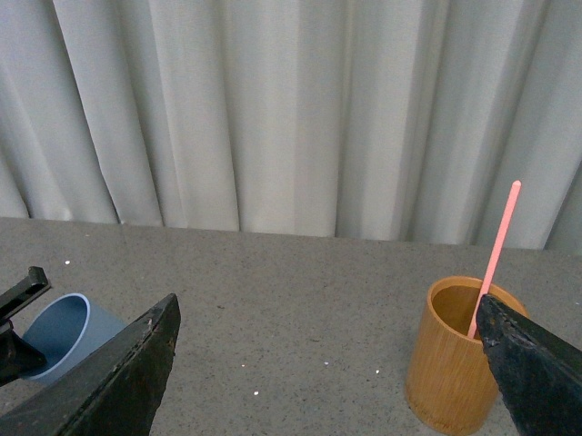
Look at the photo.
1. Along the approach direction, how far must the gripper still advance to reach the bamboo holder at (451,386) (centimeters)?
~12.0 cm
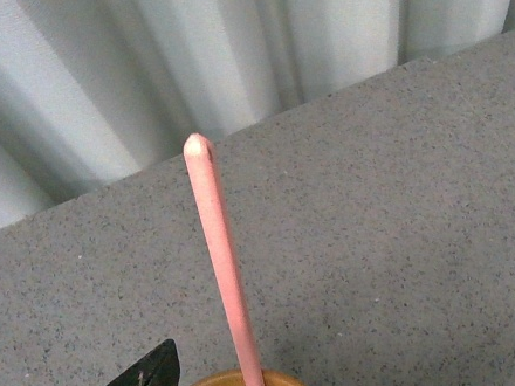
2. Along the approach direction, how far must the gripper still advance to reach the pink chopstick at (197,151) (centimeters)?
~4.5 cm
